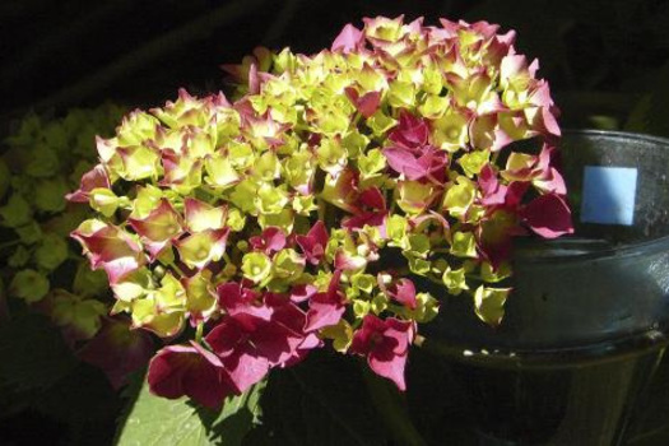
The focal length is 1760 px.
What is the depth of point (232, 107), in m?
0.62
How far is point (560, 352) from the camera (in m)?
0.59
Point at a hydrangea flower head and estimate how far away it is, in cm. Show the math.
Position in the image: (324, 200)
Edge pixels: (114, 284), (557, 112)
Apparent size = √((557 - 114)² + (284 - 112)²) = 475 px
Real size ≈ 15.6 cm
Depth = focal length × real size / apparent size = 1760 × 15.6 / 475 = 57.8 cm
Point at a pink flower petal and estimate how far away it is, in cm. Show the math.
Position in the image: (548, 215)
Edge pixels: (524, 208), (572, 226)
Apparent size = √((572 - 524)² + (226 - 208)²) = 51 px
Real size ≈ 1.7 cm
Depth = focal length × real size / apparent size = 1760 × 1.7 / 51 = 58.7 cm
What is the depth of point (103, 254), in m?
0.57
